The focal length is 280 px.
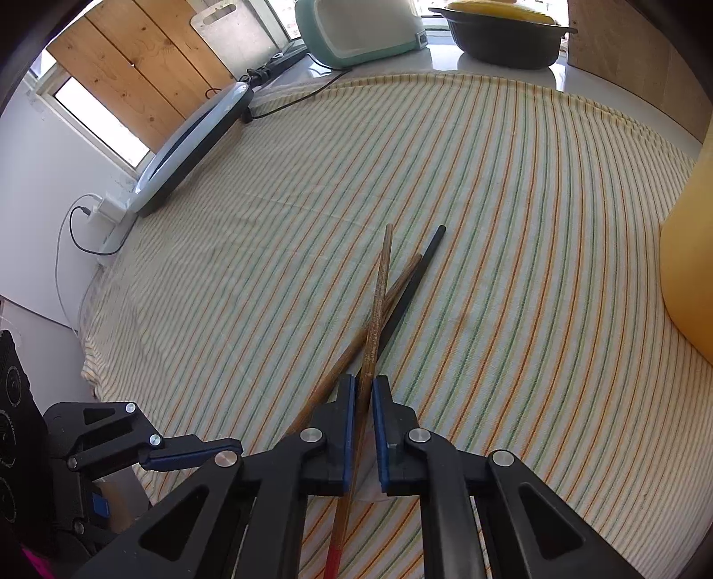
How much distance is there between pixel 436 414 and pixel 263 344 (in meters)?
0.107

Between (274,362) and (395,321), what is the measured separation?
7.5 centimetres

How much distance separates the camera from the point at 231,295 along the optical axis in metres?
0.181

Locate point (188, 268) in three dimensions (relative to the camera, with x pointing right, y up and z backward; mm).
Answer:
(-154, 37, -210)

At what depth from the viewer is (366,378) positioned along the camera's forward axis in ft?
0.399

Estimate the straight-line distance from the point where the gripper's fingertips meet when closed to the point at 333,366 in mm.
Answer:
19

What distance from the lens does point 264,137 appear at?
0.819ft

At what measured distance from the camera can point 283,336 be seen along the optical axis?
15.8cm

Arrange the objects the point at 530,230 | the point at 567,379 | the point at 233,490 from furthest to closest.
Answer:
1. the point at 530,230
2. the point at 567,379
3. the point at 233,490

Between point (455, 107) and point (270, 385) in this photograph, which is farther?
point (455, 107)

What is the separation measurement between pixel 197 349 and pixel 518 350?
20.7 cm

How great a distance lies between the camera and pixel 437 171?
16.3 centimetres

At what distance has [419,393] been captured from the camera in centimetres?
12.5

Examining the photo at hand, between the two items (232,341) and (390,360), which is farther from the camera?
(232,341)

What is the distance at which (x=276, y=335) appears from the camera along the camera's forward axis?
0.523 feet

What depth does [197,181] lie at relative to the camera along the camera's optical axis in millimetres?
260

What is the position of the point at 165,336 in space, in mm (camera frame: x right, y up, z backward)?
(-168, -23, -194)

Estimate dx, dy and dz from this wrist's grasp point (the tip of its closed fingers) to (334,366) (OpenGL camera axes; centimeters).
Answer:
(-1.4, 0.7, -1.1)

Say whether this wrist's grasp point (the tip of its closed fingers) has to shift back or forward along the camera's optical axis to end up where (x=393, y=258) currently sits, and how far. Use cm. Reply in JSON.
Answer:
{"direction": "forward", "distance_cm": 2.3}

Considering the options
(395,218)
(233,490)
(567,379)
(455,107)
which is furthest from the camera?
(455,107)

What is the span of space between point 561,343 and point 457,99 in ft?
0.730

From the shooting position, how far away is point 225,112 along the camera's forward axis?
23.1 cm

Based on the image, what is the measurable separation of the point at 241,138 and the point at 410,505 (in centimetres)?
38.4

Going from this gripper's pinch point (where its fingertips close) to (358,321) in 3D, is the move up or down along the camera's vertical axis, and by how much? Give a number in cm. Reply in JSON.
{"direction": "up", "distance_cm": 3.0}

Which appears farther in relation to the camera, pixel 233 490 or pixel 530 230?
pixel 530 230

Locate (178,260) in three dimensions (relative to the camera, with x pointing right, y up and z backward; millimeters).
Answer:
(-175, 47, -220)

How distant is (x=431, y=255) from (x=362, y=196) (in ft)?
0.220
